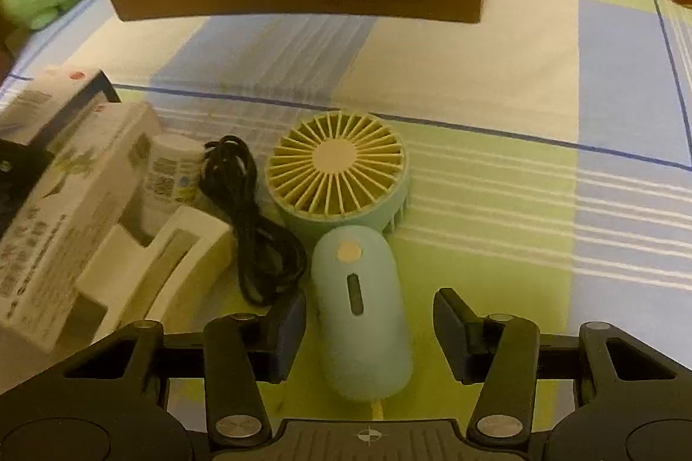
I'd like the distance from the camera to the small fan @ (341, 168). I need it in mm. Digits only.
191
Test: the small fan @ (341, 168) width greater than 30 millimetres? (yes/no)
yes
